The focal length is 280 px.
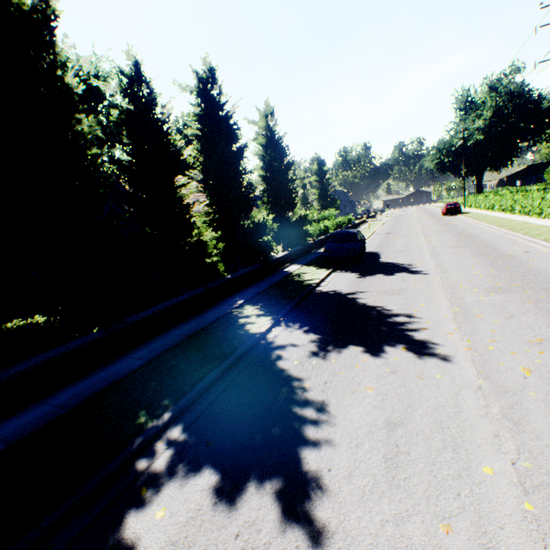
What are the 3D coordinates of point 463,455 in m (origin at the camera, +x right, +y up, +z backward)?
(2.10, -2.02, -3.06)

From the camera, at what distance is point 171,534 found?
108 inches

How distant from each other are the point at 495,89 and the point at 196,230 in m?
62.8

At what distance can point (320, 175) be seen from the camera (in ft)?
202

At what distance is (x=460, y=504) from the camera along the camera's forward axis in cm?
260

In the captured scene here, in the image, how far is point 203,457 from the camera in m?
3.62

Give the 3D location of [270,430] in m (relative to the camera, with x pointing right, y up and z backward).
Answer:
(-0.07, -2.20, -3.91)

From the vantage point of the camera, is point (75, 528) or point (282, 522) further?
point (75, 528)

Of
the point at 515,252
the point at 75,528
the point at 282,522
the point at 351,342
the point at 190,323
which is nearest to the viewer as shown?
the point at 282,522

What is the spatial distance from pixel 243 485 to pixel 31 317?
7.71 meters

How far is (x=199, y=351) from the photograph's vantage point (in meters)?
6.61

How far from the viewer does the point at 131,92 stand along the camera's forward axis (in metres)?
9.65

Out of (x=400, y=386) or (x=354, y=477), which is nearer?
(x=354, y=477)

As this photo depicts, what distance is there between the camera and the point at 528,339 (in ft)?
16.8

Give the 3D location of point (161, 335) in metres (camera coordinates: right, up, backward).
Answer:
(-3.35, -1.78, -8.10)

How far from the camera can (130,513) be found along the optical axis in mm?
3025

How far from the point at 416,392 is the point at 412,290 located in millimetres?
5440

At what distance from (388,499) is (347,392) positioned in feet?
5.71

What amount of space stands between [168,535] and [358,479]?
2015mm

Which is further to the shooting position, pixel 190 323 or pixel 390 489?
pixel 190 323

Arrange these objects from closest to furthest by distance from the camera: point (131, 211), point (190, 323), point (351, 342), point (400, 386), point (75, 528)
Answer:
point (75, 528) < point (400, 386) < point (351, 342) < point (190, 323) < point (131, 211)

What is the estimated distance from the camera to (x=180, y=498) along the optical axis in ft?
10.2

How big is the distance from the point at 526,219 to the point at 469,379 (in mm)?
23416
